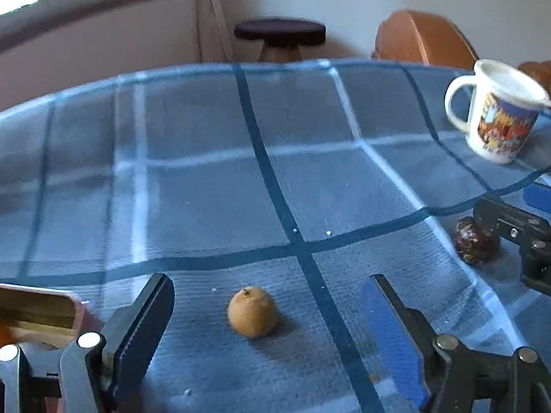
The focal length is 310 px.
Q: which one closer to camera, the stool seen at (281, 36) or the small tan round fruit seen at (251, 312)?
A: The small tan round fruit
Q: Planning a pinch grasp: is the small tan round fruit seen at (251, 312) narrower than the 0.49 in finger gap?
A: No
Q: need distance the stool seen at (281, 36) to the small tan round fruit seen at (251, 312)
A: 1934 mm
